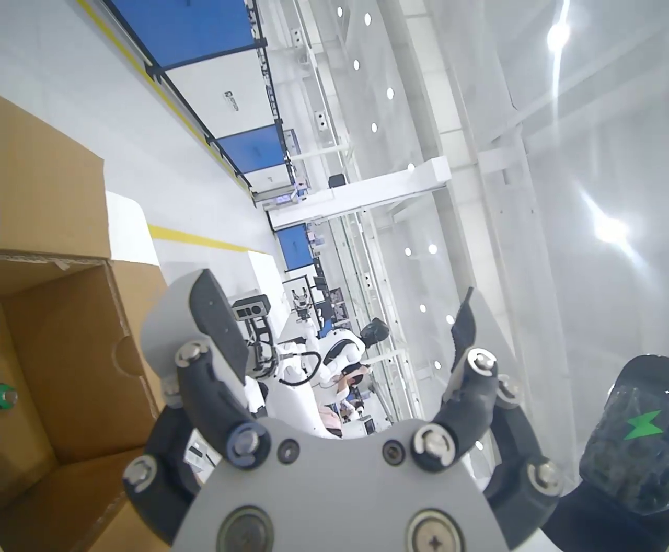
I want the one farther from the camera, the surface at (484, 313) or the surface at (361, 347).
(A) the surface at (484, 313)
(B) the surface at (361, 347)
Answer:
(B) the surface at (361, 347)
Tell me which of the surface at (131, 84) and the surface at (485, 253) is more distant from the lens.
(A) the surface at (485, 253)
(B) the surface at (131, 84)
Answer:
(A) the surface at (485, 253)
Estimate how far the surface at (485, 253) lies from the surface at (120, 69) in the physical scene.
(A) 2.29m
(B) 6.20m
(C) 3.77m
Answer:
(B) 6.20m
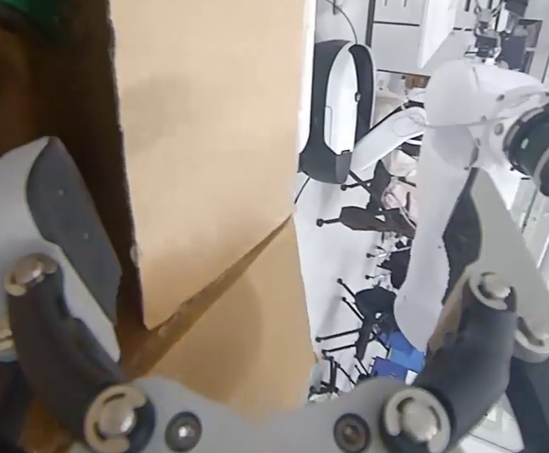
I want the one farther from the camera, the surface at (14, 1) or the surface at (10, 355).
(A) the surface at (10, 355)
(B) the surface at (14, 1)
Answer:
(B) the surface at (14, 1)
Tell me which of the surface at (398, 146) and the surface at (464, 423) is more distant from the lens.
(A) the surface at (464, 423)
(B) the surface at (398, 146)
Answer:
(B) the surface at (398, 146)
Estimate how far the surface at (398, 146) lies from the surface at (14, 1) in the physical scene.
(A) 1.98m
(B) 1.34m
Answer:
(A) 1.98m
